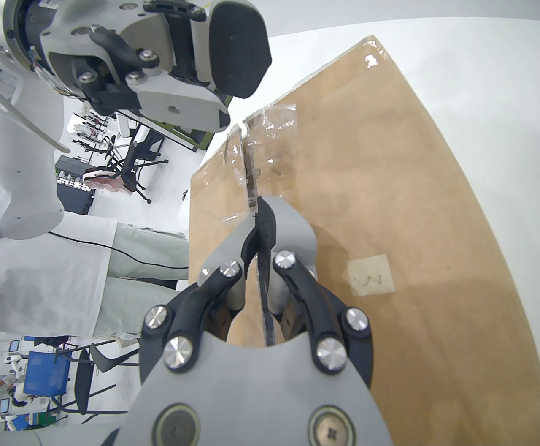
Before I do anything, I need to know how wide the small paper label at x=371, y=275 is.
Options: 1.8 inches | 4.0 inches | 0.8 inches
-> 0.8 inches
Depth to the small paper label at x=371, y=275, please.
Options: 3.9 inches | 30.0 inches | 15.3 inches | 7.8 inches
-> 3.9 inches
